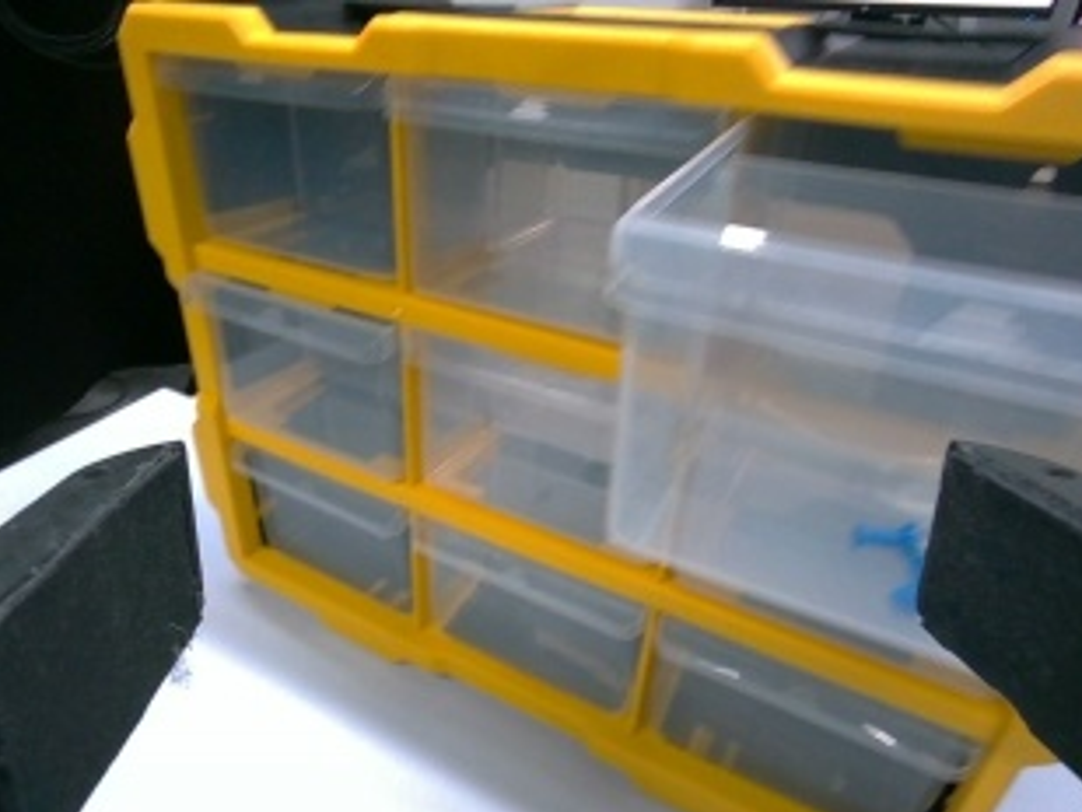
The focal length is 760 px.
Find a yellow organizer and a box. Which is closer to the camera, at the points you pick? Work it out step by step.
Yellow organizer: pixel (393, 173), depth: about 28.2 cm
Box: pixel (880, 316), depth: about 11.4 cm
Depths: 11.4 < 28.2
Answer: box
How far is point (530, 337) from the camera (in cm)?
28.0
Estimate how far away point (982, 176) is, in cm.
19.0
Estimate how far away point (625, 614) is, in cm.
31.2
